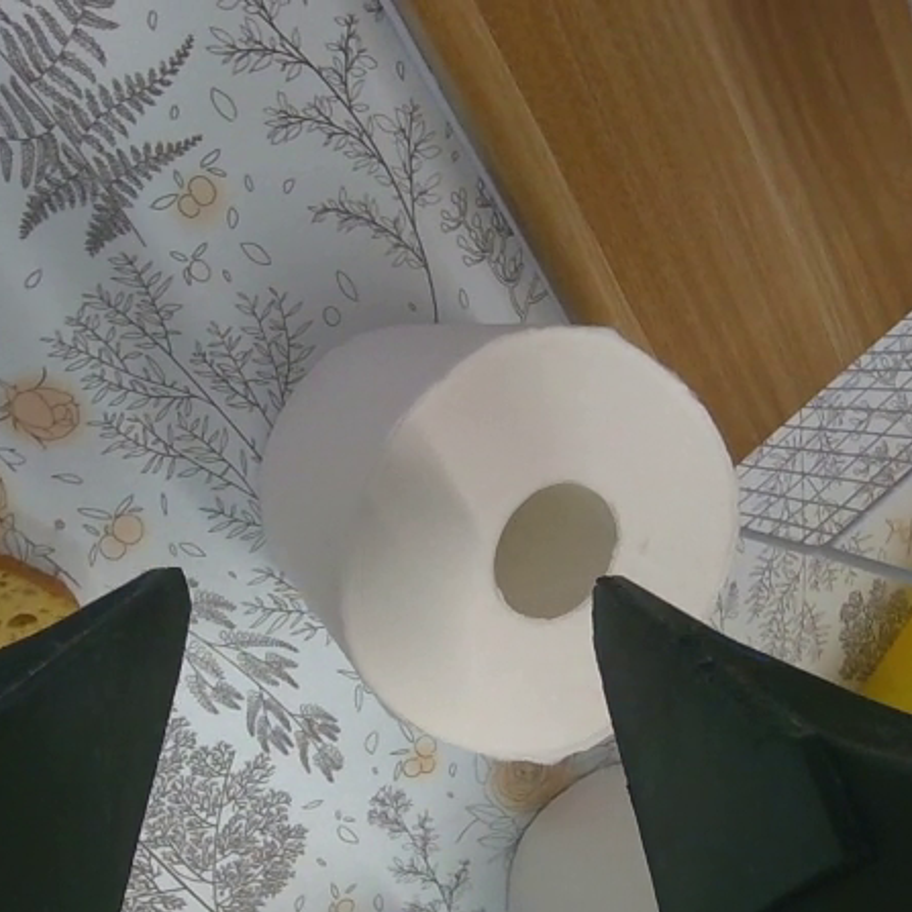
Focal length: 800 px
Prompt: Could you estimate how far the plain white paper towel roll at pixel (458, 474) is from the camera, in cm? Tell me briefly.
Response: Close to 18.4 centimeters.

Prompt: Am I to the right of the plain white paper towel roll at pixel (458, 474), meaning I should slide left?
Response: No.

